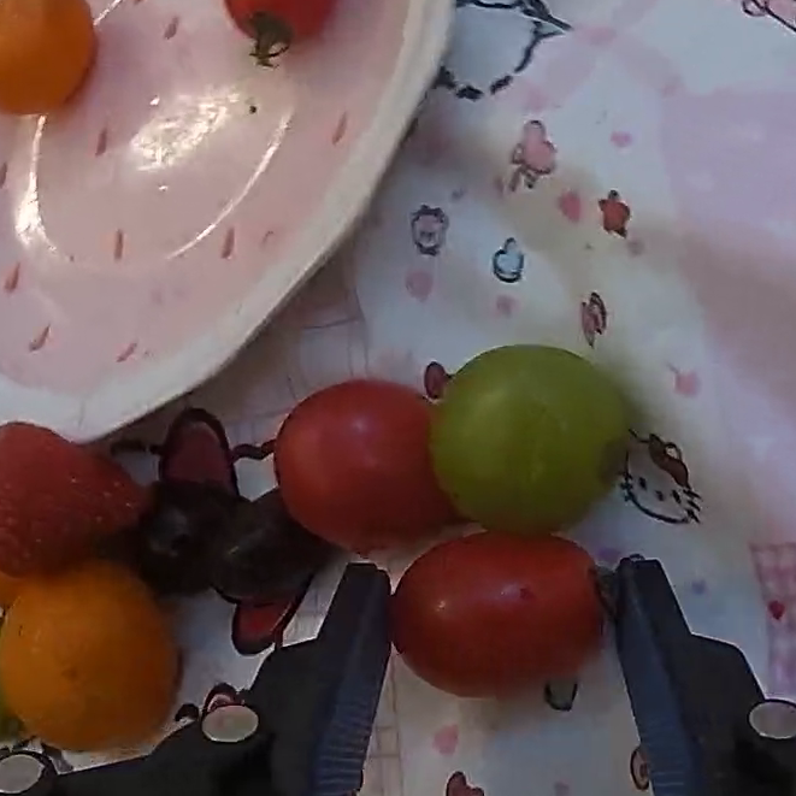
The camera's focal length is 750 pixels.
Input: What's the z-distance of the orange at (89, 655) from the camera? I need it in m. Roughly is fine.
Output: 0.12 m.
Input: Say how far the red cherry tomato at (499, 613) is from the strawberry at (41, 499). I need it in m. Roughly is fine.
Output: 0.09 m.
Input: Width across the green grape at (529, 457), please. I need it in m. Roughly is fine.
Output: 0.03 m.
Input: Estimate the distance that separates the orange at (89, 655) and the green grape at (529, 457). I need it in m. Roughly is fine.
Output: 0.09 m.
